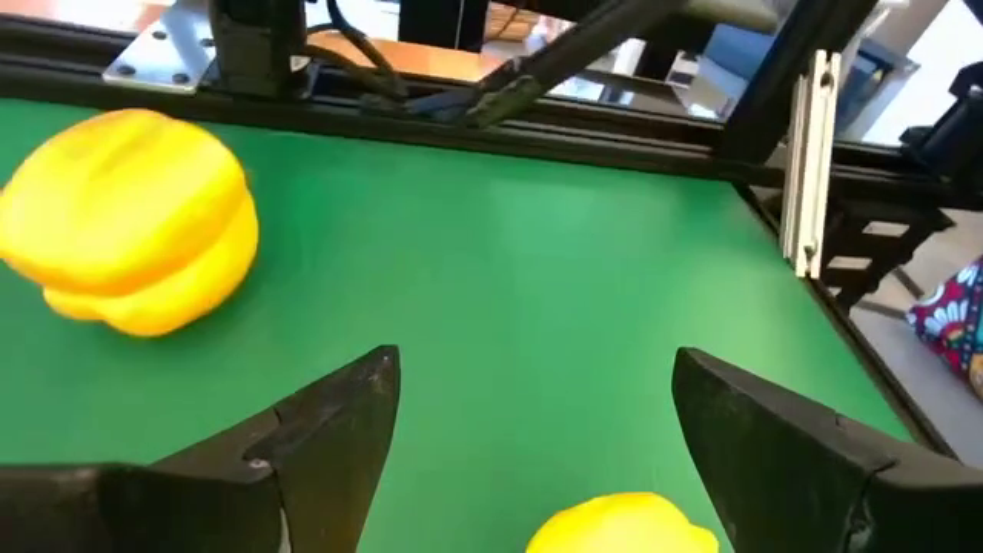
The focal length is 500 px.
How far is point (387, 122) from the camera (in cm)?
34.5
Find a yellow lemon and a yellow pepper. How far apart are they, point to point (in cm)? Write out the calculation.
Yellow lemon: pixel (624, 527), depth: about 15.1 cm
Yellow pepper: pixel (132, 223), depth: about 16.9 cm
Difference across the image: about 19.0 cm
Depth difference = 16.9 - 15.1 = 1.8 cm
Distance = sqrt(difference across the image^2 + depth difference^2) = sqrt(19.0^2 + 1.8^2) = 19.1 cm
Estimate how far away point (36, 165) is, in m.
0.167
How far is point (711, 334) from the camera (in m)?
0.288
